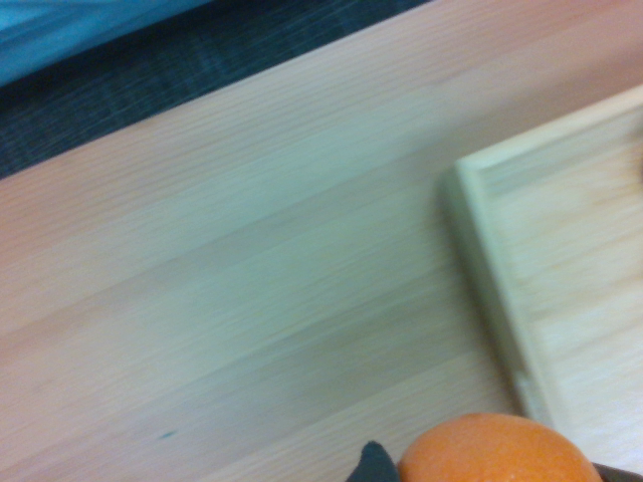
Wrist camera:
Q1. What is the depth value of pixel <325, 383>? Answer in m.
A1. 0.287 m

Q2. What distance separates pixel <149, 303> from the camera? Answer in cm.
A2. 28.7 cm

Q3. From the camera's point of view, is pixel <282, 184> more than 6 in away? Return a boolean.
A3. true

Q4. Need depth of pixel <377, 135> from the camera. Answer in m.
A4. 0.298 m

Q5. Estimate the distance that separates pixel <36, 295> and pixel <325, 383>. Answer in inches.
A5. 5.5 in

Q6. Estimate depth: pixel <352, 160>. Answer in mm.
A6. 296 mm

